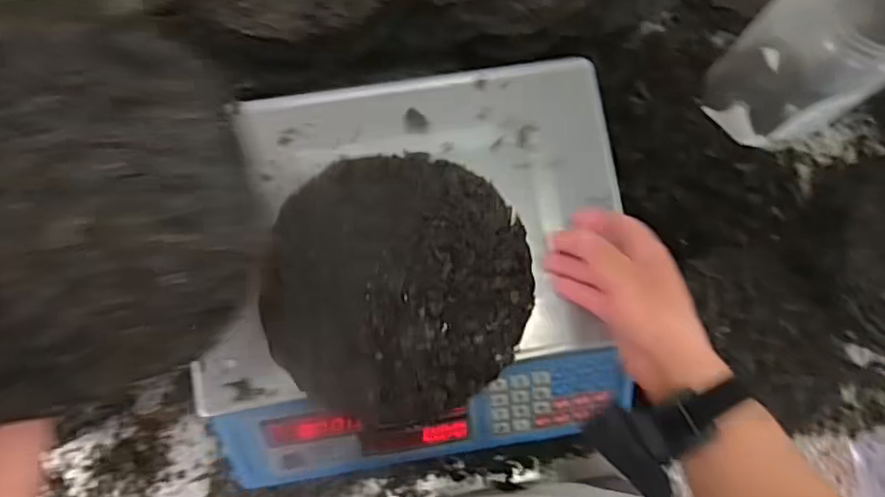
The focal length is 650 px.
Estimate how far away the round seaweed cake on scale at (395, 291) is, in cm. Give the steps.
Edge pixels: (259, 290), (534, 290)
True size ≈ 20.0 cm
Apparent size = 534 - 259 = 275 px
Depth = focal length * true size / apparent size = 650 * 20.0 / 275 = 47.3 cm
